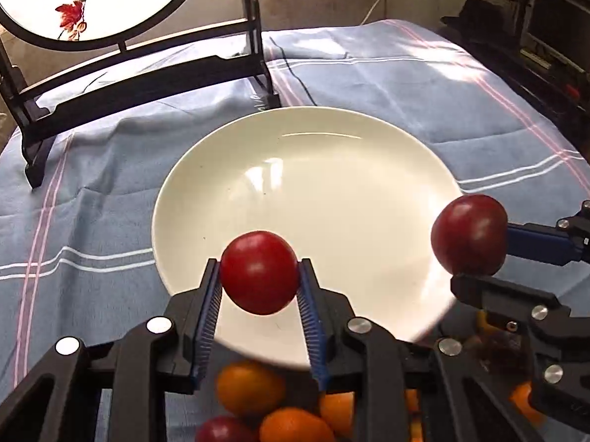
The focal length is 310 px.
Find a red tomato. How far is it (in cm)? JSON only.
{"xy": [260, 277], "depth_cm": 10.5}
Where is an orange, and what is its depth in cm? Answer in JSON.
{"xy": [249, 389], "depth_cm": 14.5}
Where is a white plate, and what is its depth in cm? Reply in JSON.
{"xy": [354, 192], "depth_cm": 26.7}
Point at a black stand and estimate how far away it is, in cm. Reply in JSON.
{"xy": [39, 125], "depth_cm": 35.3}
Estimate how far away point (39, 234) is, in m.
0.27
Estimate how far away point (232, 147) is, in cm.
29.9
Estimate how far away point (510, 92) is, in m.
0.36
